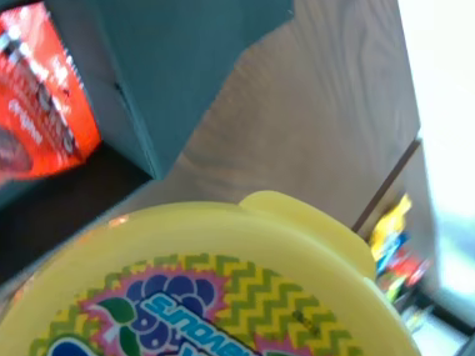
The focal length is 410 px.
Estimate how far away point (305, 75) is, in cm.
47.6
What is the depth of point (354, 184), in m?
0.729
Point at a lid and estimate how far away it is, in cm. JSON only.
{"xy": [203, 326], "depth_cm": 6.4}
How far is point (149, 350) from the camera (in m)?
0.063
